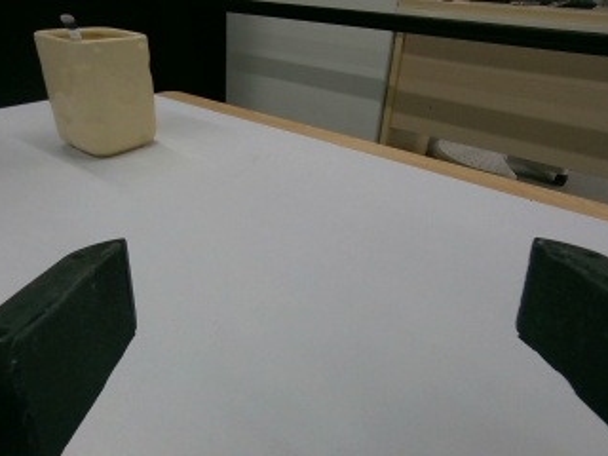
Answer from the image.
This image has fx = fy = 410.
[request] Looking at this photo, what's the depth of the spot at column 327, row 255? Round it. Write numbers in words.
[reply] Twenty-nine centimetres
[request] Calculate the distance from the spot at column 496, row 124 to the spot at column 420, row 19. Round it. Write numbers in words.
[reply] Fifty centimetres
[request] how far is it the spot at column 327, row 255 to the spot at column 418, row 37
Round it. Write numbers in words.
[reply] One hundred thirty-two centimetres
[request] The spot at column 420, row 19 closer than 51 centimetres to the lens? Reply YES or NO.
[reply] NO
[request] Tell me how far into the scene the spot at column 595, row 69 sits, measured from the camera. Round it. Write numbers in words.
[reply] One hundred sixteen centimetres
[request] Can you tell how far the spot at column 418, row 37 is from the camera? Round it. Write numbers in words.
[reply] One hundred thirty-eight centimetres
[request] How far away from the viewer does the spot at column 496, row 124 sit? Round it. Write numbers in words.
[reply] One hundred thirty-six centimetres
